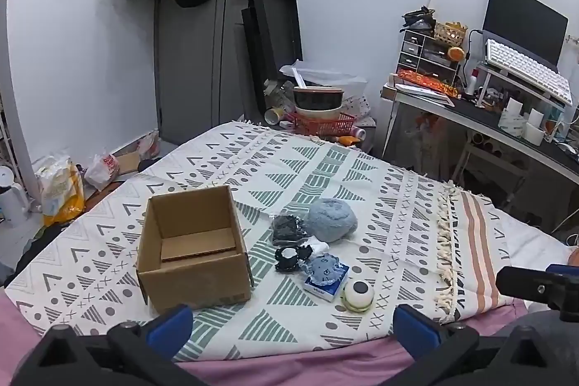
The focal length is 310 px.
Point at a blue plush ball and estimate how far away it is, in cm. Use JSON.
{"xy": [330, 219], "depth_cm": 53.8}
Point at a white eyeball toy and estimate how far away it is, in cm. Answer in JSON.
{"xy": [358, 292], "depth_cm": 46.9}
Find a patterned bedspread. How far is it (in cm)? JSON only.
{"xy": [427, 242], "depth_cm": 62.5}
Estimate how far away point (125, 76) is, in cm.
138.2
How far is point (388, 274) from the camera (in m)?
0.536
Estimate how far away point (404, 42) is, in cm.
90.3
